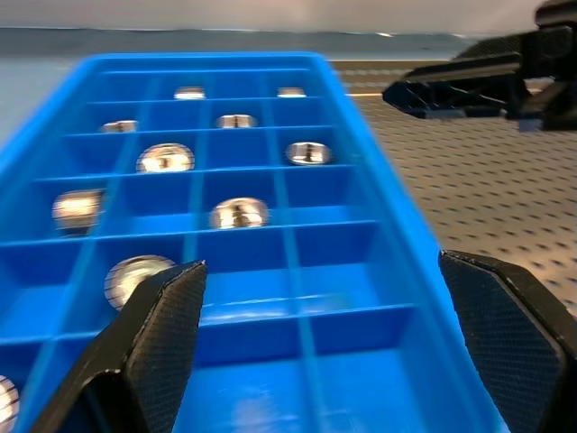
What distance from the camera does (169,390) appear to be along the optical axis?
7.3cm

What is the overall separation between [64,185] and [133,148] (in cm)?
5.2

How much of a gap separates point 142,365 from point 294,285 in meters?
0.124

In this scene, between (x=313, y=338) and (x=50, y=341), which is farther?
(x=313, y=338)

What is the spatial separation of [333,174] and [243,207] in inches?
2.61

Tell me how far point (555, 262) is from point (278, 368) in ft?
0.712

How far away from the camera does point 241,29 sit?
579mm

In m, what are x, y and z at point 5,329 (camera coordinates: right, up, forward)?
(-0.141, -0.056, 0.172)

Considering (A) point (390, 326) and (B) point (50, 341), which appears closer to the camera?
(B) point (50, 341)

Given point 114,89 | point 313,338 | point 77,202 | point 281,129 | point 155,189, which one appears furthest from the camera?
point 114,89

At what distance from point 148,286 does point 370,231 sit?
0.469 feet

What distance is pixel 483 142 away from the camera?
36.5 centimetres

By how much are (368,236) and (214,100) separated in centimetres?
17.3

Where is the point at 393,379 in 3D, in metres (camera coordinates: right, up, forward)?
(0.049, -0.077, 0.166)

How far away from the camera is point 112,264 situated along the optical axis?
185mm

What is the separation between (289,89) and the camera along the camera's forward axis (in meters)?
0.331

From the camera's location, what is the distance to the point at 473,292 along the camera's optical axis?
86 mm

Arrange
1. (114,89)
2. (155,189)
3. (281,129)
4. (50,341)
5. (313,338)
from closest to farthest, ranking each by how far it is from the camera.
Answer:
(50,341), (313,338), (155,189), (281,129), (114,89)

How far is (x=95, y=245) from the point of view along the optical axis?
0.579ft

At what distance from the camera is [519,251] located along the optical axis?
0.256 m

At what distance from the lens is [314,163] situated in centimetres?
25.9

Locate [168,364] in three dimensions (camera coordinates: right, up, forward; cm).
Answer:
(-2.5, -3.1, 7.3)

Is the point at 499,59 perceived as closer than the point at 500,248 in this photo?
Yes
